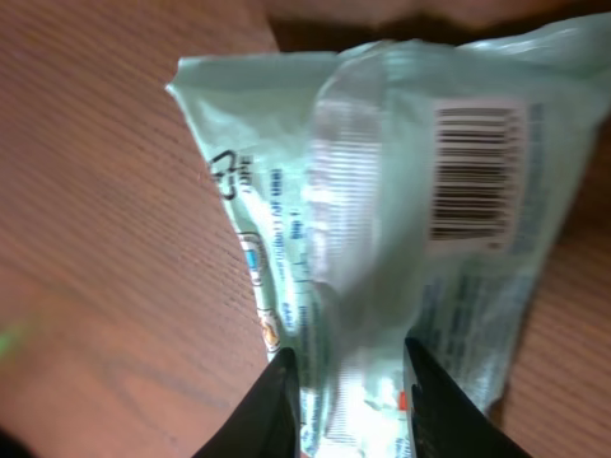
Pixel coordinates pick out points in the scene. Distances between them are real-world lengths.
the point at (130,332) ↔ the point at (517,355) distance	149 millimetres
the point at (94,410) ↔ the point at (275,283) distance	189 millimetres
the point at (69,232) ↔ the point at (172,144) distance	69 millimetres
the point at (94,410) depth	229 millimetres
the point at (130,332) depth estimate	179 millimetres
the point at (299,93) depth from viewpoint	84 millimetres
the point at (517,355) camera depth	109 millimetres
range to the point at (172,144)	124 millimetres
